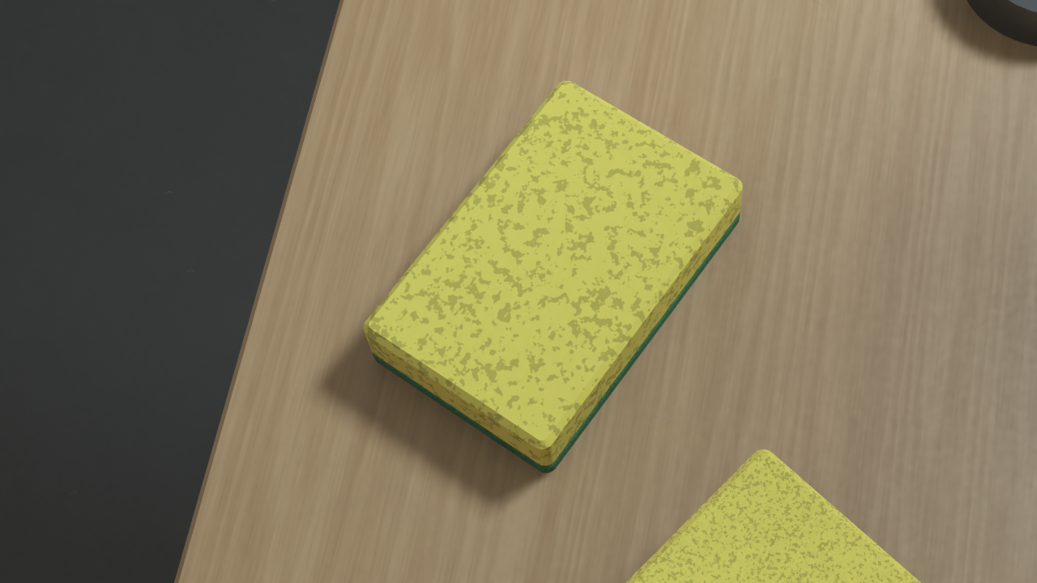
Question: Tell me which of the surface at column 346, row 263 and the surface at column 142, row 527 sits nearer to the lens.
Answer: surface at column 346, row 263

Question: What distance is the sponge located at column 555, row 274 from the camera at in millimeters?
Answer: 538

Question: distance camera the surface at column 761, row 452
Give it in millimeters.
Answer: 493

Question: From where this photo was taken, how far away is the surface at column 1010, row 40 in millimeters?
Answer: 590

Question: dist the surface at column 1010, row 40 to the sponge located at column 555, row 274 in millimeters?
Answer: 183

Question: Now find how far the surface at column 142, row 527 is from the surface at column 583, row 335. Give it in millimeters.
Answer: 996

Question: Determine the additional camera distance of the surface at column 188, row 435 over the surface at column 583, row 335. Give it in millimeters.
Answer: 952

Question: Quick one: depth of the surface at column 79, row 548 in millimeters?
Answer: 1445

